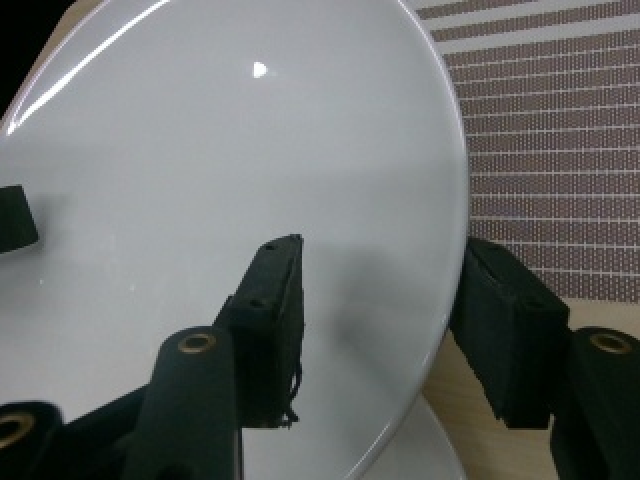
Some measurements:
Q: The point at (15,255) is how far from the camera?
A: approximately 0.178 m
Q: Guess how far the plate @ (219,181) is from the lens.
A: approximately 0.163 m
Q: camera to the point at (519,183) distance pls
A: approximately 0.212 m
